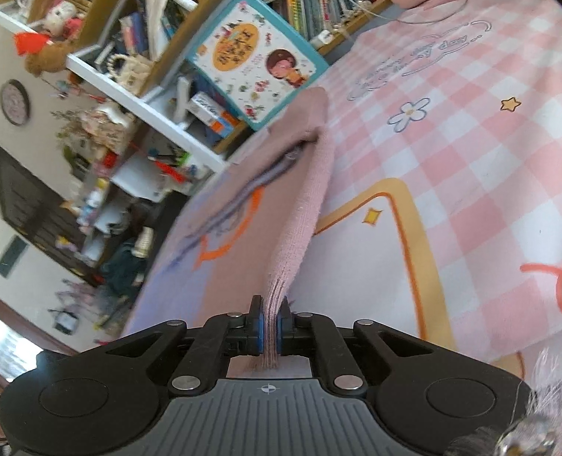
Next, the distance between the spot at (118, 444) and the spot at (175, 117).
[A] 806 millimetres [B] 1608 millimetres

[A] 806 millimetres

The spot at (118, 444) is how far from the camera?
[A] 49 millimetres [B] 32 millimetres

[B] 32 millimetres

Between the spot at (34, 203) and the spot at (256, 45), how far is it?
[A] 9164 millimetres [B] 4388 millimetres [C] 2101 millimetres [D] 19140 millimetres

[C] 2101 millimetres

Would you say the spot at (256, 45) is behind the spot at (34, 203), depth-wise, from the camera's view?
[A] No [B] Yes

[A] No

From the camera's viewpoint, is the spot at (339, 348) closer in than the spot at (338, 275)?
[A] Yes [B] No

[A] Yes

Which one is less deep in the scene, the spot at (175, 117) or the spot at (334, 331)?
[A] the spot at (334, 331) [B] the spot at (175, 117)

[A] the spot at (334, 331)

